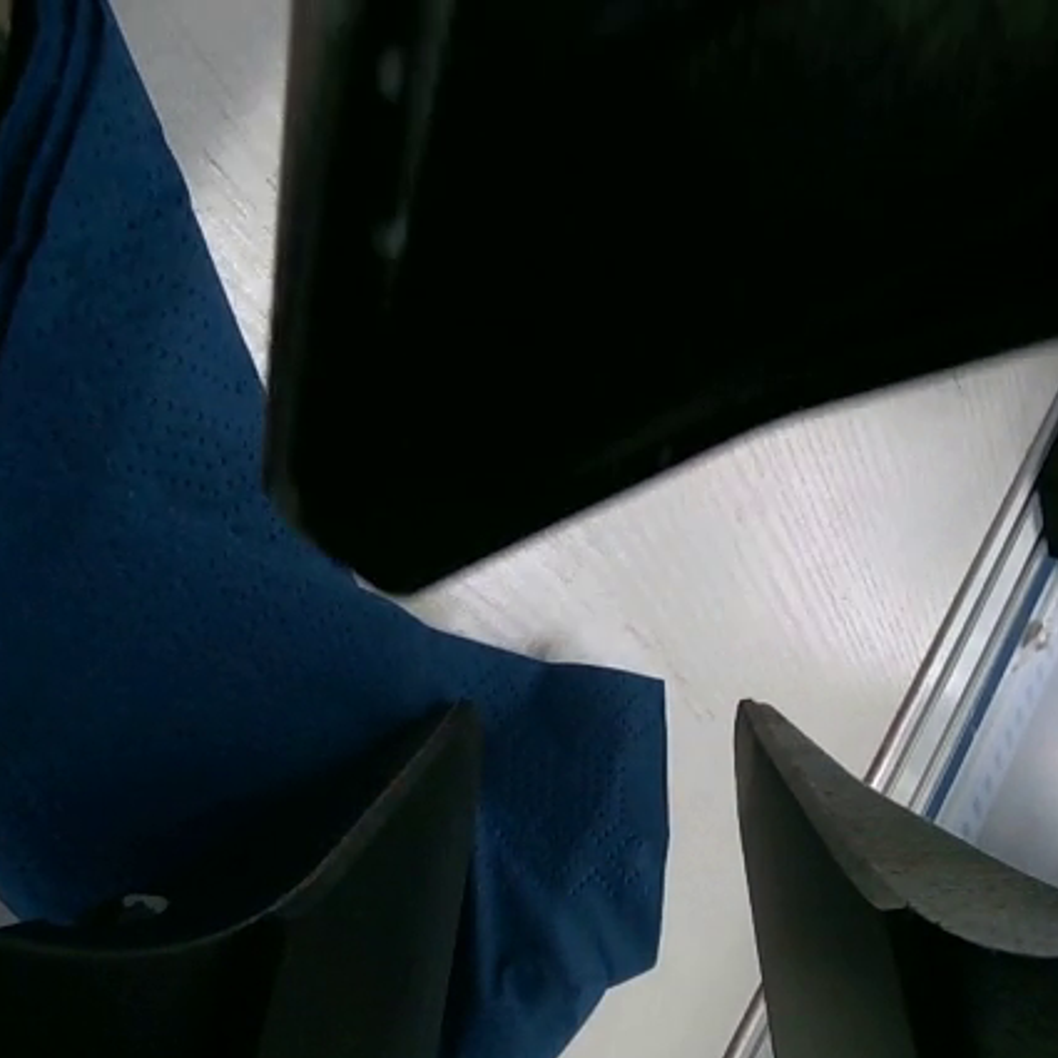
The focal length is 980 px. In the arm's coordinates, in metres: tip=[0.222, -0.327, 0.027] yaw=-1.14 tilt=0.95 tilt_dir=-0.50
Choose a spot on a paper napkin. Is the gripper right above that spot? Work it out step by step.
Paper napkin: at (108, 648)
Where the gripper would land: (504, 684)
Offset right in the image ≈ -0.060 m
Offset up in the image ≈ 0.027 m
Image right, in the arm's axes = (cos(yaw), sin(yaw)) = (cos(-1.14), sin(-1.14)) = (0.418, -0.909)
Image up, in the arm's axes = (-sin(yaw), cos(yaw)) = (0.909, 0.418)
Move = offset right × image right + offset up × image up = -0.060 × (0.418, -0.909) + 0.027 × (0.909, 0.418) = (-0.001, 0.066) m
New position = tip + move = (0.222, -0.327) + (-0.001, 0.066) = (0.221, -0.261) m
Distance to move = √((-0.001)² + 0.066²) = 0.066 m
Lined up (within 0.02 m)? 0.066 ≥ 0.02, so no
